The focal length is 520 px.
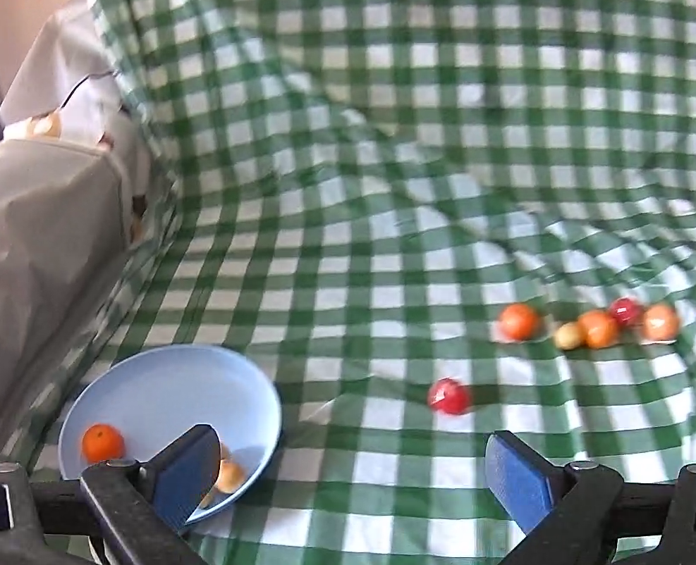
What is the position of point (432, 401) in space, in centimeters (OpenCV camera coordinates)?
(7.1, 9.9, 43.1)

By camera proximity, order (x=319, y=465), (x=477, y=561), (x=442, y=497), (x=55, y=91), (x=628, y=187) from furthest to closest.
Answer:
(x=55, y=91), (x=628, y=187), (x=319, y=465), (x=442, y=497), (x=477, y=561)

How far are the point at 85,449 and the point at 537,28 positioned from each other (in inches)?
28.47

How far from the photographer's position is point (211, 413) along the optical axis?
1.418ft

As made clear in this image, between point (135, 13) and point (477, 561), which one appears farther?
point (135, 13)

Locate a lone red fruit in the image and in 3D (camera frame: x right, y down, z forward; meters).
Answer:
[449, 395], at (0.084, 0.093, 0.423)

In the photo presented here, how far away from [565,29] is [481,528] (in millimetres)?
634

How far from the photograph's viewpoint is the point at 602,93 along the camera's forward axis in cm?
64.6

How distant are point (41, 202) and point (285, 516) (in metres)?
0.418

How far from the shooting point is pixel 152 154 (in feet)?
2.260

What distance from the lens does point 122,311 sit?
55.1 cm

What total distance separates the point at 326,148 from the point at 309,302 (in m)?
0.224

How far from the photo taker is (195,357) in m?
0.474

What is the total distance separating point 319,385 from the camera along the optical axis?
1.530ft

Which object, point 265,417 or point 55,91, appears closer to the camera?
point 265,417

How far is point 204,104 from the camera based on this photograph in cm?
69.8

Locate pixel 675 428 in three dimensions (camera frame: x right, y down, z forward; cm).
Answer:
(28.1, 12.1, 37.7)

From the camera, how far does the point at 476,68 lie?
2.157ft
